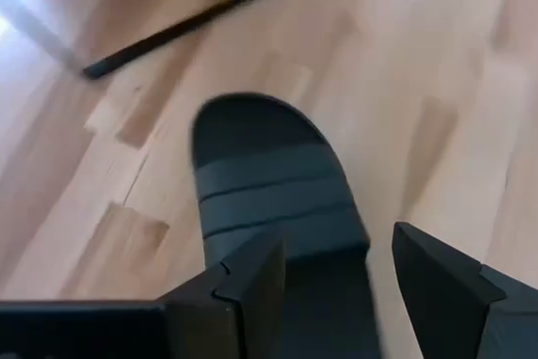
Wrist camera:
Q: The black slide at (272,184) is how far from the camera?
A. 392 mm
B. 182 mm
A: B
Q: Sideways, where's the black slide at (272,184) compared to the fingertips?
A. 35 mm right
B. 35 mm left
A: B
